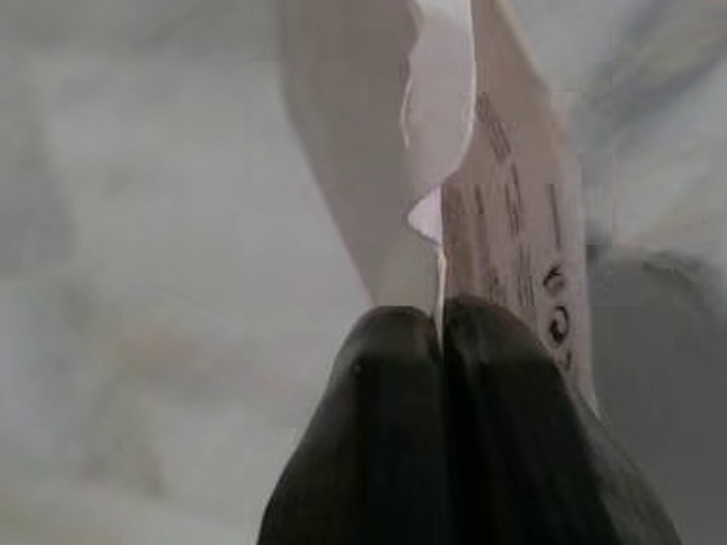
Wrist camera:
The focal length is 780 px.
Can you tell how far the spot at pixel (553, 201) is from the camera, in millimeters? 125 mm
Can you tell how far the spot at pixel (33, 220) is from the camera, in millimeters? 648 mm
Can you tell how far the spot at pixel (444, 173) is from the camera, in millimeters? 111 mm
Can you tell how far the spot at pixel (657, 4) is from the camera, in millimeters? 601 mm
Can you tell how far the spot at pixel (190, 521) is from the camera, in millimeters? 684 mm
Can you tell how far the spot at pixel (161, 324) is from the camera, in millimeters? 645 mm
